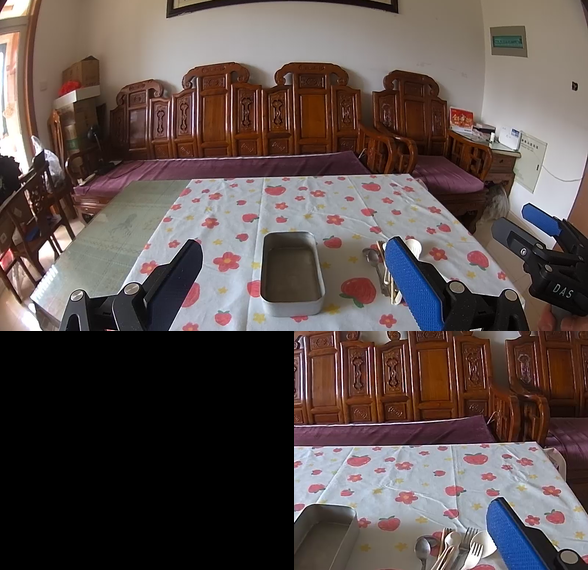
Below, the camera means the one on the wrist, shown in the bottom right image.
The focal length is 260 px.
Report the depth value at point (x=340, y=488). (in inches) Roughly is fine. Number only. 27
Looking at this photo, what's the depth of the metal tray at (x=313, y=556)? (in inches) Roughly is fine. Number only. 18
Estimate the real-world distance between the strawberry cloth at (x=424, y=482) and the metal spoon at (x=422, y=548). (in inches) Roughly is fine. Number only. 10
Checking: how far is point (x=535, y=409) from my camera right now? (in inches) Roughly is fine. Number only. 44
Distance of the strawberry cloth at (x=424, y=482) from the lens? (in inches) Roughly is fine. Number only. 28
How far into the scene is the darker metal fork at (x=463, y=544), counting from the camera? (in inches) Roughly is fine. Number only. 20
